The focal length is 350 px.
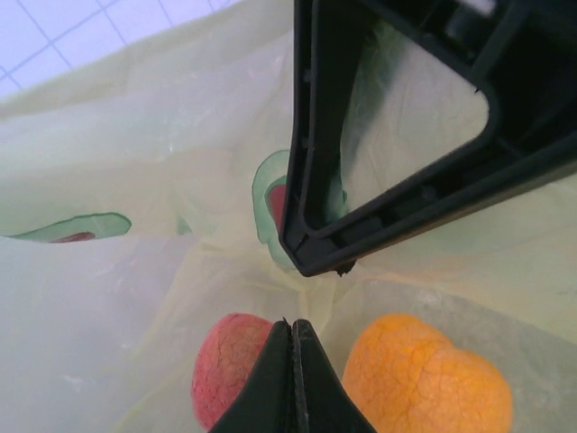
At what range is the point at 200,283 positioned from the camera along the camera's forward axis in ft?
0.888

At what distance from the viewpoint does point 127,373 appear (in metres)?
0.240

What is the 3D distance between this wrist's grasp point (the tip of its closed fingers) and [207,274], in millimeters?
191

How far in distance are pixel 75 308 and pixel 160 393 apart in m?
0.127

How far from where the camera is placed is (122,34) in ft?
1.483

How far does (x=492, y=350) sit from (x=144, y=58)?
49.3 centimetres

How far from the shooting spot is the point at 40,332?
0.961ft

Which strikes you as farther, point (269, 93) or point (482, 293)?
point (269, 93)

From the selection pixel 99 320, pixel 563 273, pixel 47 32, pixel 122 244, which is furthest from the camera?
pixel 47 32

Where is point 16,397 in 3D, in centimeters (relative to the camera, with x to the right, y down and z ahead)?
(-20.1, 13.3, 26.0)

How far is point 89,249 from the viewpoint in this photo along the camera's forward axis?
0.338 metres

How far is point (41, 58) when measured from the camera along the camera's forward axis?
0.403m

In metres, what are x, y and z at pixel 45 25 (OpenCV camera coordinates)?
(-0.273, -0.217, 0.395)

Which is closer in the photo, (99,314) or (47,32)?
(99,314)

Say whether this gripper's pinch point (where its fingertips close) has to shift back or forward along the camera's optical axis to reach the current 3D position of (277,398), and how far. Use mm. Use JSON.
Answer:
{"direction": "back", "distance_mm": 37}

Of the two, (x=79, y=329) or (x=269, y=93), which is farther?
(x=269, y=93)

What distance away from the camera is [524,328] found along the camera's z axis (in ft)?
0.596

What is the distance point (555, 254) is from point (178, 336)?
9.40 inches

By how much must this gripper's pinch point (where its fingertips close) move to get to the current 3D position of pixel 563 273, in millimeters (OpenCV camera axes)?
(147, -3, 91)

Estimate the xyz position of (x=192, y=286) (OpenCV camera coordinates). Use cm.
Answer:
(-7.3, 5.2, 27.0)

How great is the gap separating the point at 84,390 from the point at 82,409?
0.041ft

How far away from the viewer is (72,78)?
0.425 meters

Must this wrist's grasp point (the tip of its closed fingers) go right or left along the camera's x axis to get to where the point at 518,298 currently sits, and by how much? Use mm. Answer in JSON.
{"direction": "right", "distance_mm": 124}

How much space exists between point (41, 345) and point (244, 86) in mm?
333

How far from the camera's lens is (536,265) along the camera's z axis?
7.60 inches

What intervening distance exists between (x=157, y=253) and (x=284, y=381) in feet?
0.859

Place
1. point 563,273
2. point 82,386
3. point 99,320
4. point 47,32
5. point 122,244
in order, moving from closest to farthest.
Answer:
point 563,273, point 82,386, point 99,320, point 122,244, point 47,32
